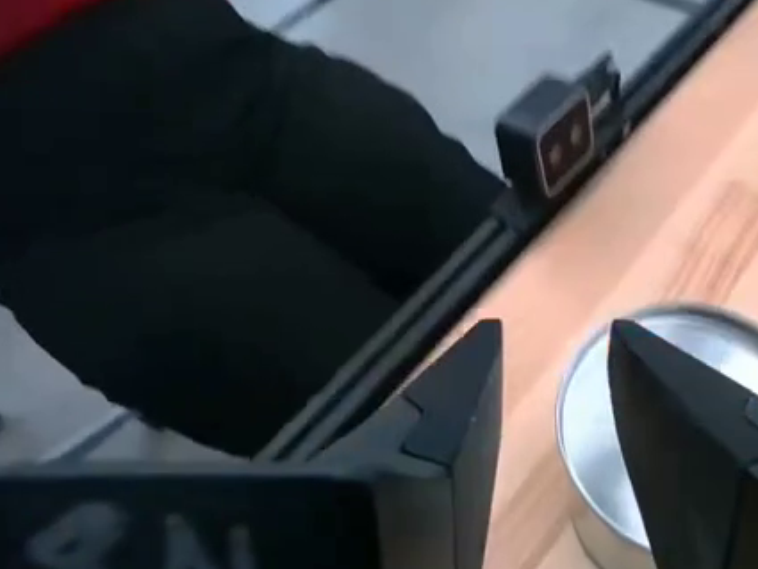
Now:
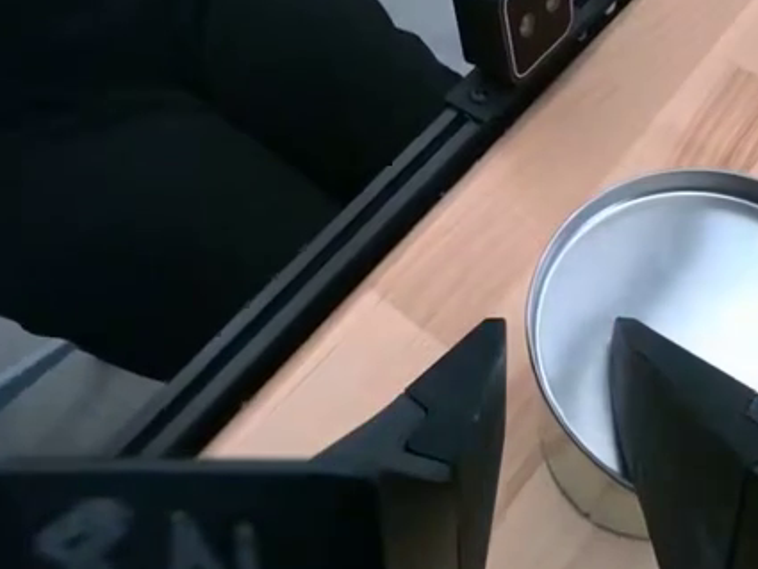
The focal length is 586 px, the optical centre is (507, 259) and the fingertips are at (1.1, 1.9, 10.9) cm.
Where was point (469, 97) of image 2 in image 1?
[509, 210]
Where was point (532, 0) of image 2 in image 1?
[559, 135]
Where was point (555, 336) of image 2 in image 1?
[584, 438]
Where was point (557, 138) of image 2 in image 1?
[581, 240]
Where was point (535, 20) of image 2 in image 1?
[562, 149]
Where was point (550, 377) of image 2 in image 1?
[575, 463]
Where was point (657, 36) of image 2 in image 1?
[664, 152]
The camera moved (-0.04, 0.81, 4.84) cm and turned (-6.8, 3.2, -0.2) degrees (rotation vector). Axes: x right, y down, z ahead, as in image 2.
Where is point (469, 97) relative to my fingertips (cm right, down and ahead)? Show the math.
Same point in image 1: (509, 210)
Lens distortion: small
Corrected for the turn = (509, 210) rotated by (6.8, -3.2, 0.2) degrees = (476, 139)
Shift in y = 139 - 97 = 42 px
Pixels from centre = 139 - 259 = -120 px
Depth = (focal length · move down - pixels from centre · move ahead) / shift = (586 · 0.81 - (-120) · 4.84) / 42 = (474.66 - (-580.8)) / 42 = 1055.46 / 42 = 25.1 cm
Right of the camera = (x - centre x) · depth / focal length = (469 - 507) · 25.1 / 586 = -1.6 cm
Down from the camera = (y - centre y) · depth / focal length = (97 - 259) · 25.1 / 586 = -6.9 cm
Offset = (right, down, depth) - fingertips = (-1.6, -6.9, 25.1) - (1.1, 1.9, 10.9) = (-2.7, -8.8, 14.2) cm
Would closing now pinch that exact spot? no
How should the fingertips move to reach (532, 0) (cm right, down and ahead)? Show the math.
Same point in image 1: (559, 135)
Lens distortion: small
Corrected for the turn = (559, 135) rotated by (6.8, -3.2, 0.2) degrees = (528, 61)
Shift in y = 61 - 0 = 61 px
Pixels from centre = 61 - 259 = -198 px
Depth = (focal length · move down - pixels from centre · move ahead) / shift = (586 · 0.81 - (-198) · 4.84) / 61 = (474.66 - (-958.32)) / 61 = 1432.98 / 61 = 23.5 cm
Right of the camera = (x - centre x) · depth / focal length = (532 - 507) · 23.5 / 586 = 1.0 cm
Down from the camera = (y - centre y) · depth / focal length = (0 - 259) · 23.5 / 586 = -10.4 cm
Offset = (right, down, depth) - fingertips = (1.0, -10.4, 23.5) - (1.1, 1.9, 10.9) = (-0.1, -12.3, 12.6) cm
Would closing now pinch that exact spot? no
